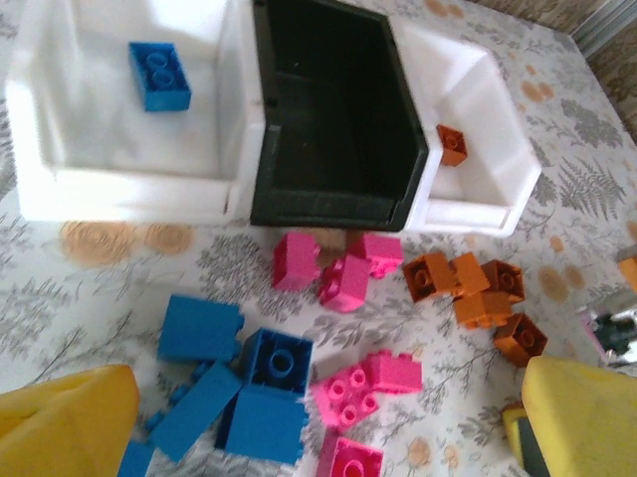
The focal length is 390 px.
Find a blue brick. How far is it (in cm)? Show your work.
Pixel: (157, 72)
Edge pixels: (147, 43), (171, 110)
Size in the image = √((171 − 147)² + (110 − 43)²) = 71 px
Physical size ≈ 5.2 cm
Distance from the camera = focal length × physical size / size in the image = 390 × 5.2 / 71 = 28.6 cm
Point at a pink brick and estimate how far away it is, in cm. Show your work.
Pixel: (297, 250)
Edge pixels: (296, 232), (296, 290)
Size in the image = 290 − 232 = 58 px
Physical size ≈ 4.0 cm
Distance from the camera = focal length × physical size / size in the image = 390 × 4.0 / 58 = 26.9 cm
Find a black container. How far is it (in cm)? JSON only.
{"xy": [343, 153], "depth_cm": 34.6}
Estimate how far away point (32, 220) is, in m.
0.226
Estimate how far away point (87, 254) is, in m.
0.231
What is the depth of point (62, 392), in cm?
7.7
